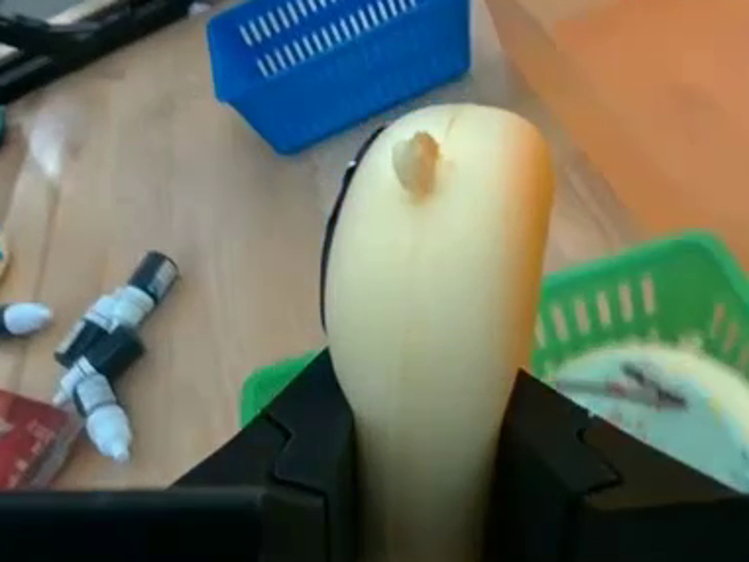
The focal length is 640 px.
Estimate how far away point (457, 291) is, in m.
0.069
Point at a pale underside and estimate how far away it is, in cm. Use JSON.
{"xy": [425, 327], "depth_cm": 7.0}
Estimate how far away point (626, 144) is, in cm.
28.6
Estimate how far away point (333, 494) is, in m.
0.061
